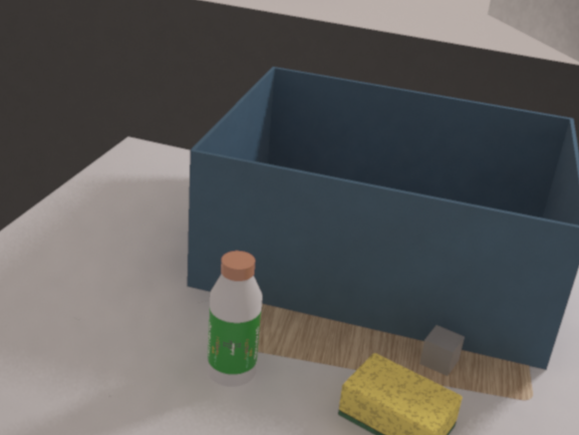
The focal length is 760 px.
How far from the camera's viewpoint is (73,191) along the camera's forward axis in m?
1.040

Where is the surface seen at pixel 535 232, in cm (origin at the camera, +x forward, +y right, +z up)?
(72.5, 23.5, -1.5)

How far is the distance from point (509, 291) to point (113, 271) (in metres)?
0.441

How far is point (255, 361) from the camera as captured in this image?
0.738m

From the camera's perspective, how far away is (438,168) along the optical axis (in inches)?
40.88

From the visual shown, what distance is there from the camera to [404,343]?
2.659ft

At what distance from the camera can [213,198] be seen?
0.804m

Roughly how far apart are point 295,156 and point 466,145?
0.241 metres

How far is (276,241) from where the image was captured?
31.83 inches

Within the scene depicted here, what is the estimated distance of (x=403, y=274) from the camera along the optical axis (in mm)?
785

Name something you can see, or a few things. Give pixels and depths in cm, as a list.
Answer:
- bottle [234, 321]: 69.5 cm
- sponge [400, 406]: 67.4 cm
- cube [441, 350]: 76.2 cm

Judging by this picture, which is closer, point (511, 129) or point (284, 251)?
point (284, 251)

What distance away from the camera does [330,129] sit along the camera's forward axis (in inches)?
41.54

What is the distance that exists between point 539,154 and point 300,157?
326 mm

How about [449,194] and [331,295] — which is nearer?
[331,295]

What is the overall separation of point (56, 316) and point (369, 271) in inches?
13.02

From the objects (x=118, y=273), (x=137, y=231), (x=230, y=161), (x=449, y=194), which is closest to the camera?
(x=230, y=161)

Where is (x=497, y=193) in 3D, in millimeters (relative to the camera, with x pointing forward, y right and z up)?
(1032, 283, 33)
